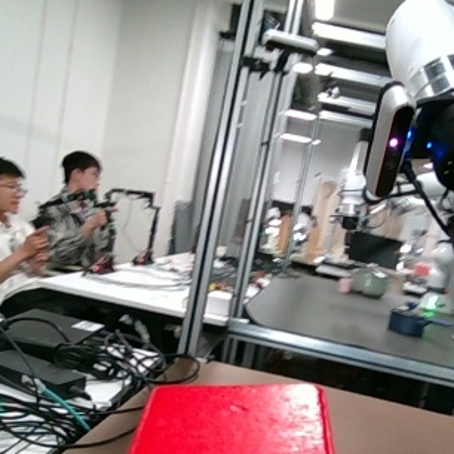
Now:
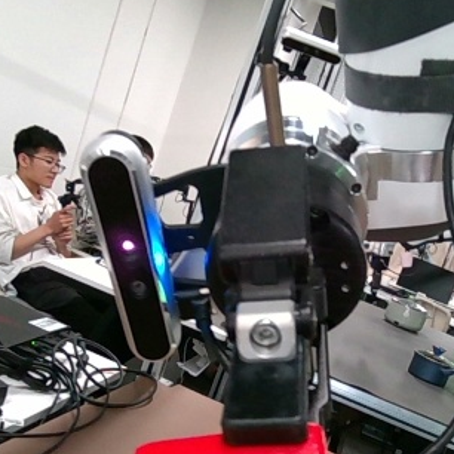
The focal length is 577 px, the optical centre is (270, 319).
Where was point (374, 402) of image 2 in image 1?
[369, 356]
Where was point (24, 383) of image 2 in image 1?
[92, 375]
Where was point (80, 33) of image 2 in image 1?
[11, 60]
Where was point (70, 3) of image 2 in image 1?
out of view
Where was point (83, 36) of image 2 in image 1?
[14, 62]
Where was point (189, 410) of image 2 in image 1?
[230, 378]
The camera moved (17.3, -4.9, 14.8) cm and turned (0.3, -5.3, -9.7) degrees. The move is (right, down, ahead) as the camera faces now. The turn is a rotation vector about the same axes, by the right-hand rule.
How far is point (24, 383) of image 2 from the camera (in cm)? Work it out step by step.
Match in image 1: (92, 375)
Lens distortion: small
With the camera's turn undone = (92, 375) rotated by (-0.3, 5.3, 9.7) degrees = (142, 351)
Parallax in x = 142 - 24 = 118 px
Pixels from centre = 142 - 270 = -128 px
Depth = (focal length * move right - pixels from centre * move ahead) / parallax = (577 * 17.3 - (-128) * 14.8) / 118 = (9982.1 - (-1894.4)) / 118 = 11876.5 / 118 = 100.6 cm
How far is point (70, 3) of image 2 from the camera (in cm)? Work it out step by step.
Match in image 1: out of view, so can't triangulate
Depth by eye ~ 314.4 cm
